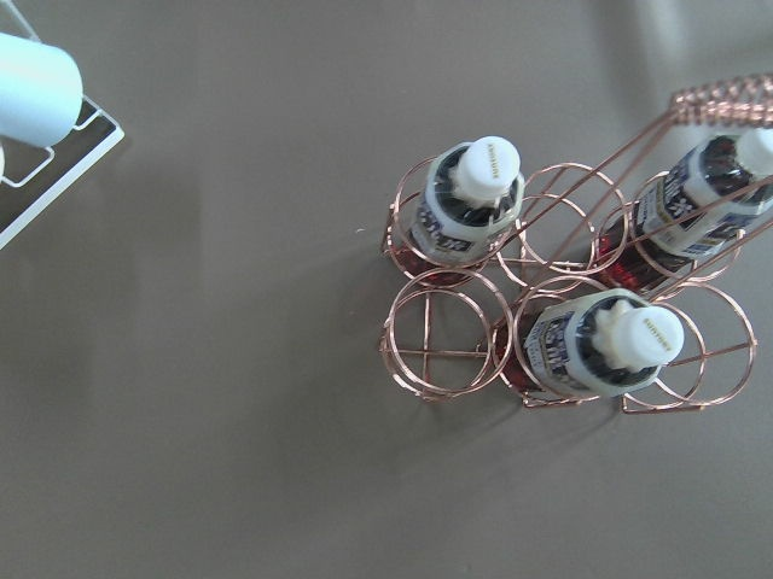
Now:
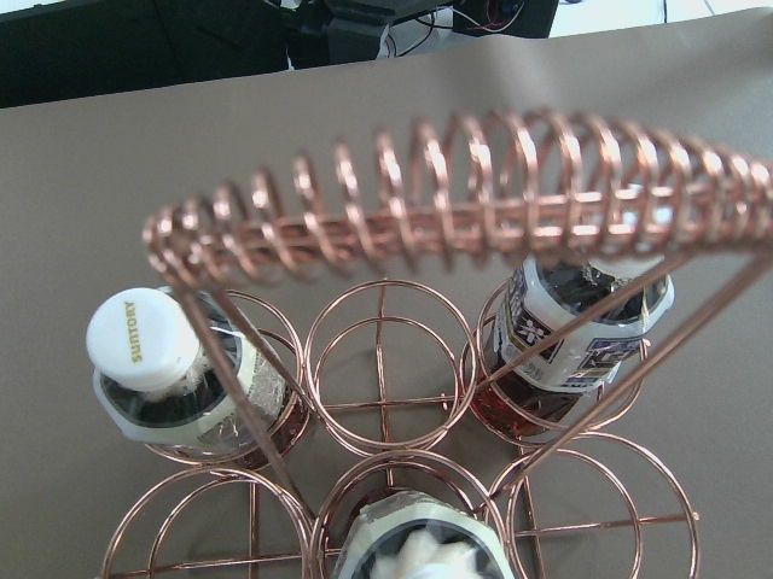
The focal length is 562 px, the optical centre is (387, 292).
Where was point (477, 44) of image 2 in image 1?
out of view
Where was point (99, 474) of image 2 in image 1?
[324, 281]
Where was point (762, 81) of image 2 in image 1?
out of view
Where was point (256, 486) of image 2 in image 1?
[432, 303]
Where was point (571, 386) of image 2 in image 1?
[689, 252]
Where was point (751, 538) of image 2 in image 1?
out of view
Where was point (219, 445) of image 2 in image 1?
[479, 250]
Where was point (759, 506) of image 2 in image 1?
out of view
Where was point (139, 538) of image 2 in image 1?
[353, 327]
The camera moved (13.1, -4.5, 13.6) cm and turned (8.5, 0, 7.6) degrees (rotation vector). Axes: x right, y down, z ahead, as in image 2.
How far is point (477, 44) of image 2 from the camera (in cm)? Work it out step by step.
In image 1: out of view, so can't triangulate
Depth by eye ≈ 52.2 cm
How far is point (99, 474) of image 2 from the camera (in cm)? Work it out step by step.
In image 1: (324, 281)
Lens distortion: small
With the camera's turn undone = (324, 281) rotated by (-8.5, 0, -7.6) degrees = (328, 373)
Parallax in x = 328 - 99 = 229 px
Pixels from centre = 328 - 387 = -59 px
Depth = (focal length × move right - pixels from centre × move ahead) / parallax = (562 × 13.1 - (-59) × 13.6) / 229 = (7362.2 - (-802.4)) / 229 = 8164.6 / 229 = 35.7 cm
